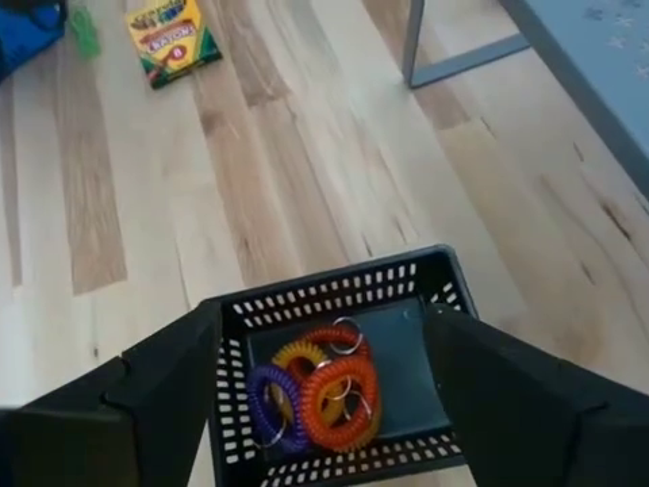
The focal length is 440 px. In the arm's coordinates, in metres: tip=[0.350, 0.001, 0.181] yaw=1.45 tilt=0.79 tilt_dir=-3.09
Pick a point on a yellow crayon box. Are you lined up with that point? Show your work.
Yellow crayon box: pixel (175, 41)
Where the gripper would land if lowered straight down: (349, 390)
Error right in the image ~ -0.145 m
Error up in the image ~ 0.318 m
Image right, in the arm's axes = (cos(yaw), sin(yaw)) = (cos(1.45), sin(1.45)) = (0.121, 0.993)
Image up, in the arm's axes = (-sin(yaw), cos(yaw)) = (-0.993, 0.121)
Move = error right * image right + error up * image up = -0.145 * (0.121, 0.993) + 0.318 * (-0.993, 0.121) = (-0.333, -0.106) m
New position = tip + move = (0.350, 0.001) + (-0.333, -0.106) = (0.017, -0.105) m
Length of the move = sqrt((-0.333)**2 + (-0.106)**2) = 0.349 m
Lined up (within 0.02 m)? 0.349 >= 0.02, so no
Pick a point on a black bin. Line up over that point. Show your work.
Black bin: pixel (379, 291)
Where the gripper would land if lowered straight down: (349, 390)
Error right in the image ~ 0.022 m
Error up in the image ~ 0.061 m
Image right, in the arm's axes = (cos(yaw), sin(yaw)) = (cos(1.45), sin(1.45)) = (0.121, 0.993)
Image up, in the arm's axes = (-sin(yaw), cos(yaw)) = (-0.993, 0.121)
Move = error right * image right + error up * image up = 0.022 * (0.121, 0.993) + 0.061 * (-0.993, 0.121) = (-0.058, 0.029) m
New position = tip + move = (0.350, 0.001) + (-0.058, 0.029) = (0.292, 0.030) m
Length of the move = sqrt((-0.058)**2 + 0.029**2) = 0.065 m
Lined up before the move (within 0.02 m)? 0.065 >= 0.02, so no
